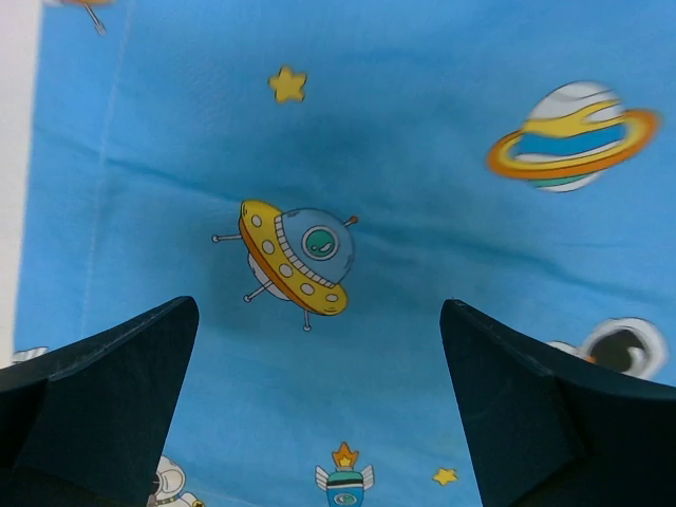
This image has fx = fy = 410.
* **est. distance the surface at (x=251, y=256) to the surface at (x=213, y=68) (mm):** 73
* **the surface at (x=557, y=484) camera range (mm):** 73
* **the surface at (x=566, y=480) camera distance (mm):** 71
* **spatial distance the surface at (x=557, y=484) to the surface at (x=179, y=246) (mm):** 151
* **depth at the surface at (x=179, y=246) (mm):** 172
